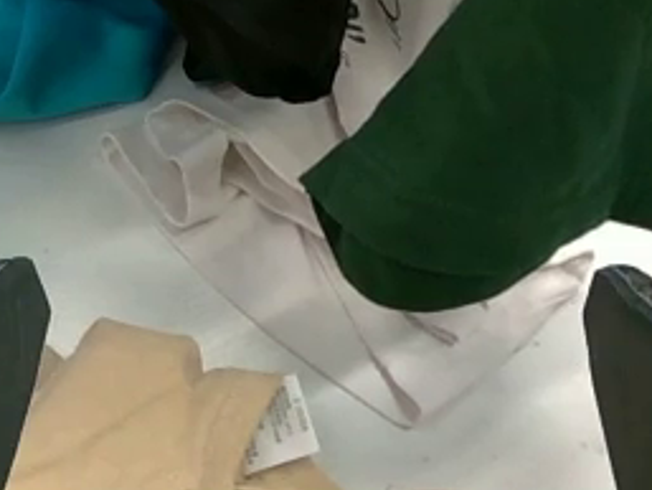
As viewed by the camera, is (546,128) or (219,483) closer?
(546,128)

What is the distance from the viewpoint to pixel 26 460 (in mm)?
297

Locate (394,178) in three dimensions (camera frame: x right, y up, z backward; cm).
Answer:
(2.3, 2.2, -33.0)

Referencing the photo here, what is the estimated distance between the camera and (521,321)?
1.550ft

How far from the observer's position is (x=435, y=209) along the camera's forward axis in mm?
323

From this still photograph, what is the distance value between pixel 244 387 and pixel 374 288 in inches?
2.42

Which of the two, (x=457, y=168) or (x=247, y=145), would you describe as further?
(x=247, y=145)

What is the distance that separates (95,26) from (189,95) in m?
0.057

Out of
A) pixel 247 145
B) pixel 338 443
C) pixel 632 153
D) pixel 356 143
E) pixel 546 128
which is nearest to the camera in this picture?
pixel 546 128

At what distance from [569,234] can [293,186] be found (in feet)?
0.492

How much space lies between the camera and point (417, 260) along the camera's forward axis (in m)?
0.333

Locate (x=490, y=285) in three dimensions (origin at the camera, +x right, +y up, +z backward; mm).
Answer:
(57, -14, -345)

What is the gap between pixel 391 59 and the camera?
18.99 inches

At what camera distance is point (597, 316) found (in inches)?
5.67

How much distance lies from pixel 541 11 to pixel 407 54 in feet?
0.620

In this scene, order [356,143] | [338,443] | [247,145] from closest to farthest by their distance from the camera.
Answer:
1. [356,143]
2. [338,443]
3. [247,145]

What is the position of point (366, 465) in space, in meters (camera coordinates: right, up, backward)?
(0.017, -0.088, -0.408)

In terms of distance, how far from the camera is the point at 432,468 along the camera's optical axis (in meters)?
0.416

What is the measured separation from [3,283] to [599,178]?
232mm

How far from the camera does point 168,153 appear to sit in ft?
1.482

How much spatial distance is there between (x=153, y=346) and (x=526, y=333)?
198 millimetres

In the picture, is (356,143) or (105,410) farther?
(356,143)

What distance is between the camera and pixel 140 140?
0.462 m
